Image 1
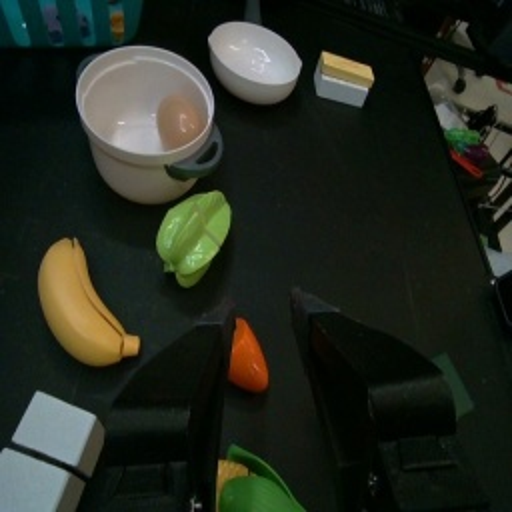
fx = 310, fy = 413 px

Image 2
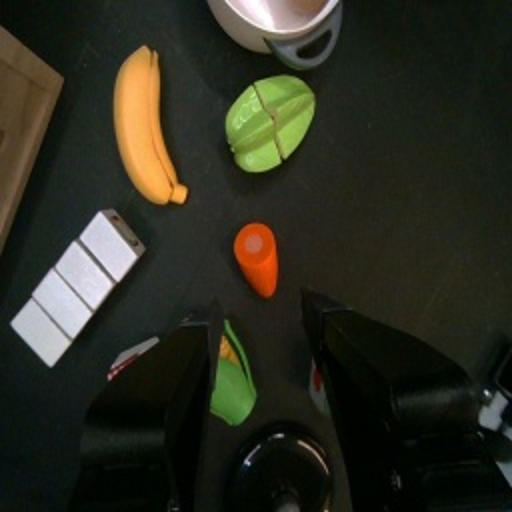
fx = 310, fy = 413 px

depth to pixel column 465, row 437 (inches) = 2.8
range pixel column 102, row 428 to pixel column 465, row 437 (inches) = 3.2
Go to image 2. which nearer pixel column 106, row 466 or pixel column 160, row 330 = pixel column 106, row 466
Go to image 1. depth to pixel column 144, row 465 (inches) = 2.7
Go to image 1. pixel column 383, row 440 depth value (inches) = 2.8
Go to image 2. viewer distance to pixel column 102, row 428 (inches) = 2.7
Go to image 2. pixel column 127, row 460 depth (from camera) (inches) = 2.7
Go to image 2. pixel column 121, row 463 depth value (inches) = 2.7
